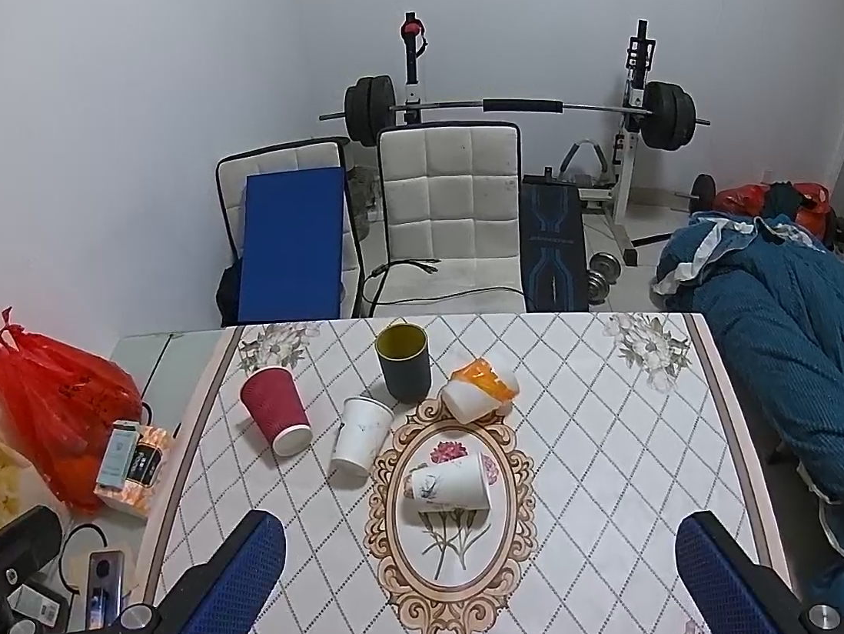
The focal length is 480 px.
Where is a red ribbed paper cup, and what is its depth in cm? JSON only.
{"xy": [272, 399], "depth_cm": 62.9}
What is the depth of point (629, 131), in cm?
195.5
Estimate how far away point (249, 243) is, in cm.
120.0
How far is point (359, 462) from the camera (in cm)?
60.0
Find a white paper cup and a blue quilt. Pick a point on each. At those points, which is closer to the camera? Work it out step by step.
White paper cup: pixel (366, 420), depth: about 62.1 cm
Blue quilt: pixel (792, 358), depth: about 126.1 cm
Comparison: 62.1 < 126.1
Answer: white paper cup
